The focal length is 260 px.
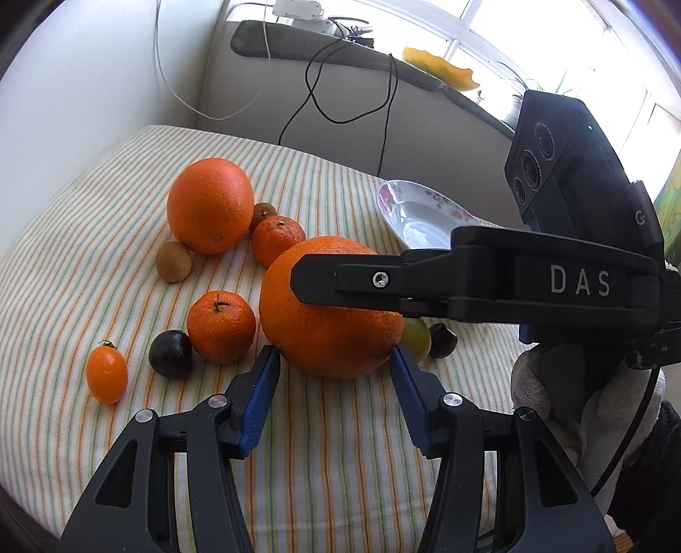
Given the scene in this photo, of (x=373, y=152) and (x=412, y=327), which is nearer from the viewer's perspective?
(x=412, y=327)

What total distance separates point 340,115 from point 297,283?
0.480m

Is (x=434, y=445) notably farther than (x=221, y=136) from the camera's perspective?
No

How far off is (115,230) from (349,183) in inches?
10.37

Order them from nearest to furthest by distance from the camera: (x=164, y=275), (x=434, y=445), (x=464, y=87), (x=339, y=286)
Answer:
(x=434, y=445) → (x=339, y=286) → (x=164, y=275) → (x=464, y=87)

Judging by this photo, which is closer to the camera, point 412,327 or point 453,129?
point 412,327

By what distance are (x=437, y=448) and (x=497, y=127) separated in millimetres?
647

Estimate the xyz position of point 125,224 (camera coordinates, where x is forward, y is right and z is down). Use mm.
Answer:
(155, -167, -47)

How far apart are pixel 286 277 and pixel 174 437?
3.07 inches

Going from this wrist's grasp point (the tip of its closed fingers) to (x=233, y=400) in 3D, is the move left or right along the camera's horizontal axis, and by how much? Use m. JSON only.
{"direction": "left", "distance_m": 0.034}

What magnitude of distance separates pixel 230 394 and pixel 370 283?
6.1 centimetres

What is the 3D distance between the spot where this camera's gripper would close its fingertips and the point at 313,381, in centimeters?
2.4

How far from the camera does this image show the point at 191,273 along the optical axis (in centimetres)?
15.6

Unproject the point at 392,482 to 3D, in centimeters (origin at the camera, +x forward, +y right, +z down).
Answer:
(11.0, 3.1, 10.8)

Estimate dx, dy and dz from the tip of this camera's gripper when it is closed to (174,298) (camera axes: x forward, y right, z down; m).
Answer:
(0.009, -0.098, -0.025)

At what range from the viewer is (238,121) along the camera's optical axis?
440 mm

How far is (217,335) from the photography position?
0.113 metres

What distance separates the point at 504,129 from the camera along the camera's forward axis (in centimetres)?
43.6

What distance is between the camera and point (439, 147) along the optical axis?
1.621 ft

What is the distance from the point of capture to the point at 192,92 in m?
0.351

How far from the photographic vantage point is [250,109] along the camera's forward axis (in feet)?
1.386

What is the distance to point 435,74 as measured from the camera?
0.397 m

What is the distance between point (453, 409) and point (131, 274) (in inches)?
7.46

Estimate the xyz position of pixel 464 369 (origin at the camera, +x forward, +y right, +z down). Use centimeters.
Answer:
(17.9, 10.0, 6.7)

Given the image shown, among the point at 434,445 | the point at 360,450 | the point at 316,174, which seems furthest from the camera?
the point at 316,174

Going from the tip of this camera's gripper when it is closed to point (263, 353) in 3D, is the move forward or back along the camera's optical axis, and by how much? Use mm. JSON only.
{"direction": "back", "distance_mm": 23}

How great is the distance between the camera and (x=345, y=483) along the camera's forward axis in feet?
0.340
